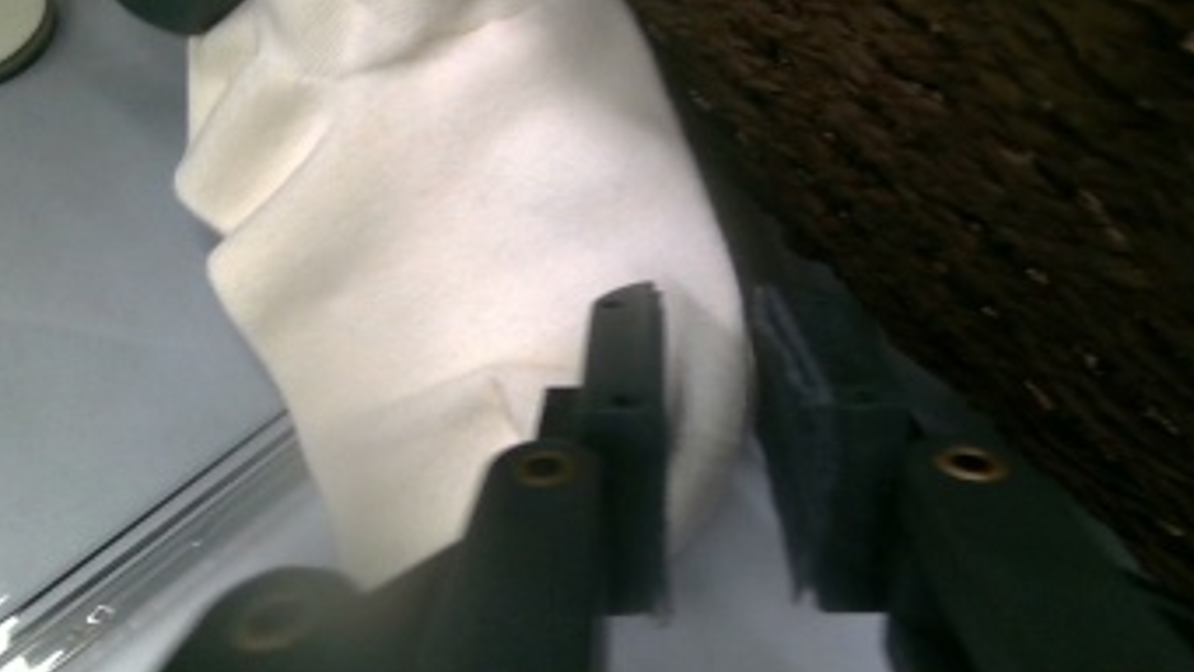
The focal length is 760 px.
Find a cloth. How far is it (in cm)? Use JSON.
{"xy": [439, 180], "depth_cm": 11.4}
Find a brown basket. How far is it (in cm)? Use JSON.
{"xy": [1038, 78], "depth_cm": 8.2}
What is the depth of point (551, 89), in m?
0.112
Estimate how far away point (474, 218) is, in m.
0.112
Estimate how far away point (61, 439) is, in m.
0.144
